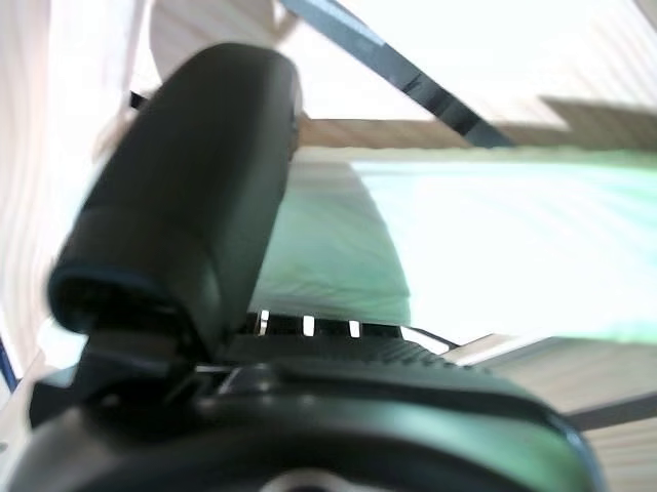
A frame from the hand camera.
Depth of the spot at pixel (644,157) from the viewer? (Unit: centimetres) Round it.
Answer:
13 cm.
